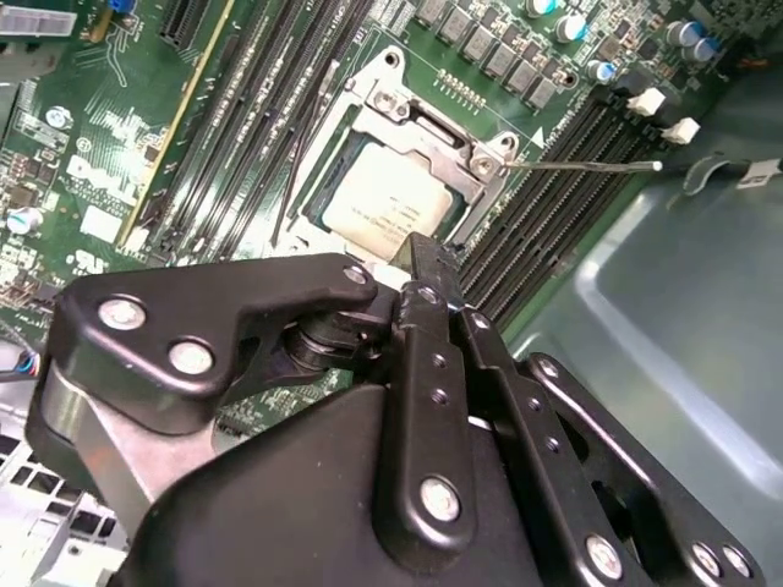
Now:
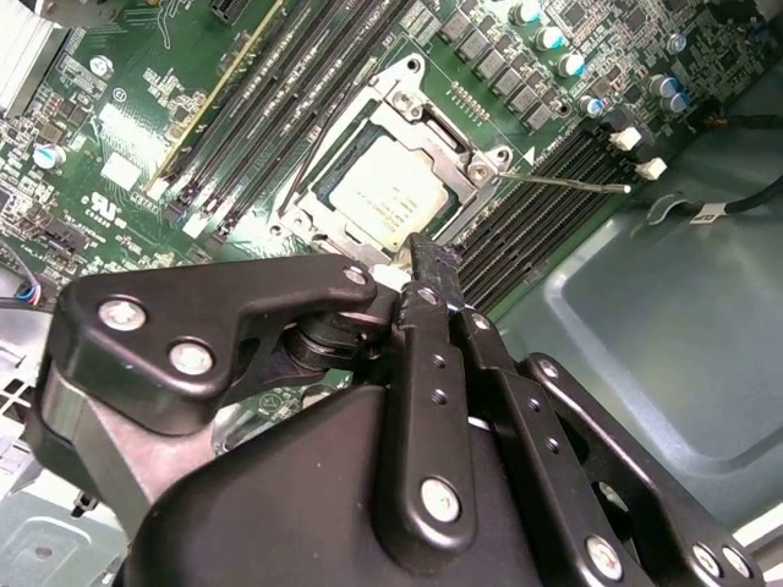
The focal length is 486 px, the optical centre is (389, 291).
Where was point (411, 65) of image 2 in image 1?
[389, 59]
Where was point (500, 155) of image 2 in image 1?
[505, 143]
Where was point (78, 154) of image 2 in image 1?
[54, 213]
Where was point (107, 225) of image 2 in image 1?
hidden
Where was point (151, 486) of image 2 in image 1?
on the gripper
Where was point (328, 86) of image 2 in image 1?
[301, 98]
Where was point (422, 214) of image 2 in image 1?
[427, 221]
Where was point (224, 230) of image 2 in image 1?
hidden
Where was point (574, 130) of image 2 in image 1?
[585, 101]
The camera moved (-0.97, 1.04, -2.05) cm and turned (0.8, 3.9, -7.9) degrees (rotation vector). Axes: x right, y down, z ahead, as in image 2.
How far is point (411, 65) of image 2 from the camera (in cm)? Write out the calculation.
In image 1: (389, 59)
Lens distortion: small
Corrected for the turn = (389, 59) rotated by (-0.8, -3.9, 7.9) degrees = (387, 67)
Shift in x = 387 − 411 = -24 px
Pixels from centre = 387 − 389 = -2 px
Depth = (focal length × move right − pixels from centre × move ahead) / shift = (486 × (-0.97) − (-2) × (-2.05)) / (-24) = (-471.42 − 4.1) / (-24) = -475.52 / (-24) = 19.8 cm
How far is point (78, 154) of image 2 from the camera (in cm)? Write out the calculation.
In image 1: (54, 213)
Lens distortion: small
Corrected for the turn = (54, 213) rotated by (-0.8, -3.9, 7.9) degrees = (18, 166)
Shift in x = 18 − 78 = -60 px
Pixels from centre = 18 − 389 = -371 px
Depth = (focal length × move right − pixels from centre × move ahead) / shift = (486 × (-0.97) − (-371) × (-2.05)) / (-60) = (-471.42 − 760.55) / (-60) = -1231.97 / (-60) = 20.5 cm
